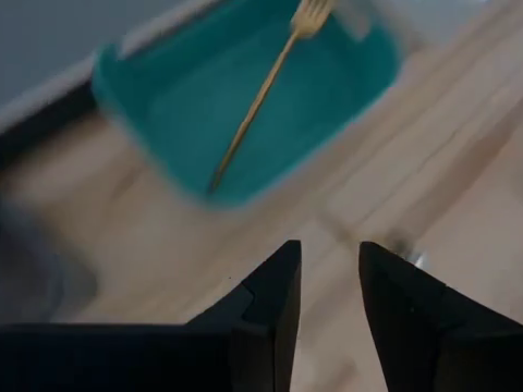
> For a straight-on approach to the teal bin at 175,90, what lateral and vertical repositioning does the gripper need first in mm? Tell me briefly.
Shift it 122 millimetres left and 40 millimetres up.
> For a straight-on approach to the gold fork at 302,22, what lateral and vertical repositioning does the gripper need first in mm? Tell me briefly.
Shift it 11 millimetres left and 93 millimetres up.
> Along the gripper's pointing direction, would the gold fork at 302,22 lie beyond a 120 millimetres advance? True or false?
true
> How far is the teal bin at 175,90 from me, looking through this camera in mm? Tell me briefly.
308 millimetres, roughly.
